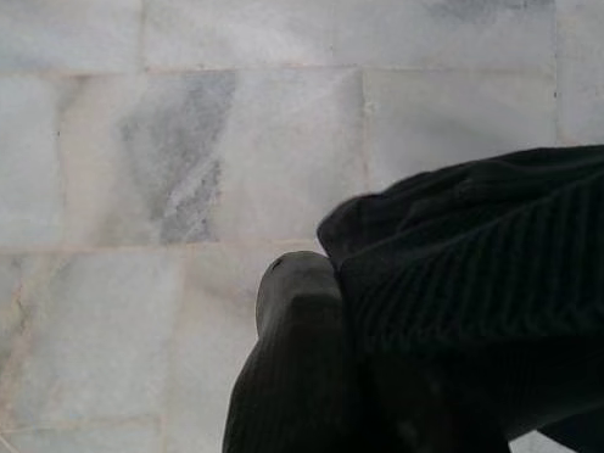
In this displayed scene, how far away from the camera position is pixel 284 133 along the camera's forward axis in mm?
684

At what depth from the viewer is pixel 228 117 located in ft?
2.249

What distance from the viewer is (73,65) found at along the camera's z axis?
691 mm

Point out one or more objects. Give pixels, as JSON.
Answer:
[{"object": "dark fabric", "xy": [523, 313]}]

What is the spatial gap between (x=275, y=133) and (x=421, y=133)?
0.666ft

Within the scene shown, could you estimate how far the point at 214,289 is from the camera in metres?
0.671

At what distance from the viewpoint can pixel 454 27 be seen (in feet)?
2.312

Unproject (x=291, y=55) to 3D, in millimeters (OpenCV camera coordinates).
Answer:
(-14, -238, 695)

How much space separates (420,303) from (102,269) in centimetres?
67.3

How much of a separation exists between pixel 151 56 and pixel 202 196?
0.210 metres

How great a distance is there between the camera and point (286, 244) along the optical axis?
67.4 cm

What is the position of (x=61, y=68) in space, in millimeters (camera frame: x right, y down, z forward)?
(-333, -218, 691)

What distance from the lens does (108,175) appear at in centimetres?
67.8

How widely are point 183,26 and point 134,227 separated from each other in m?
0.289

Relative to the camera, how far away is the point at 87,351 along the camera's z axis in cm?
66.5
